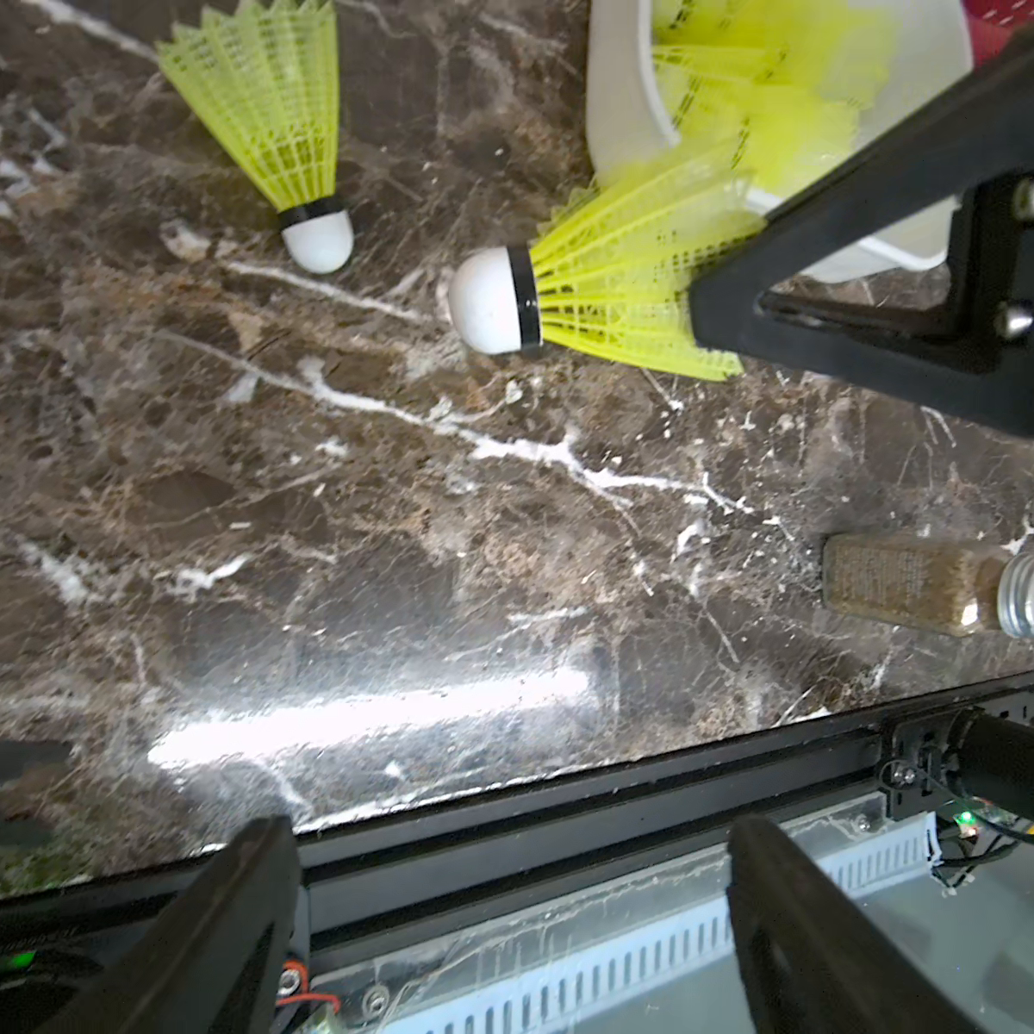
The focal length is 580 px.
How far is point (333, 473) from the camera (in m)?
0.26
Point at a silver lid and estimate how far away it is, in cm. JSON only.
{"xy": [1030, 579], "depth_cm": 30.2}
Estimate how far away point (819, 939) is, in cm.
6.9
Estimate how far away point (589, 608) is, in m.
0.32
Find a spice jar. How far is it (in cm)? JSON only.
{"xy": [939, 587], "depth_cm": 33.3}
